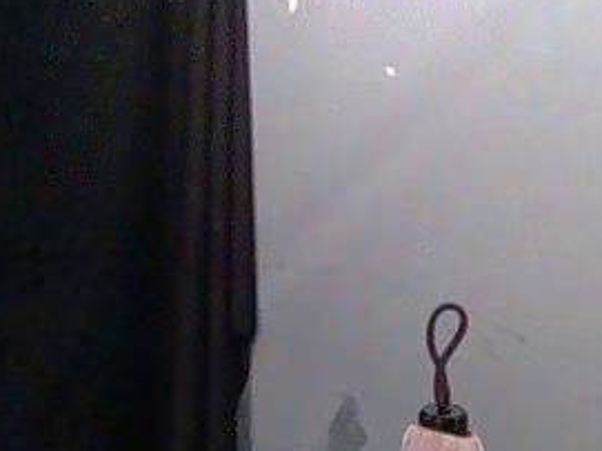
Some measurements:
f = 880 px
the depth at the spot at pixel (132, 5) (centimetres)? Maybe 93.4 cm.
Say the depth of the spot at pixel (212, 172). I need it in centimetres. I'd say 95.5 cm.
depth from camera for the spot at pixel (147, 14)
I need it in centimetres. The spot at pixel (147, 14) sits about 94.3 cm away.
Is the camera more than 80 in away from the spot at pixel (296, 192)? Nope.
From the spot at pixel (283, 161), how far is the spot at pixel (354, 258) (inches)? Best guess: 6.6 in.
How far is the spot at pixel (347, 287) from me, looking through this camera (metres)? Close to 0.798 m.
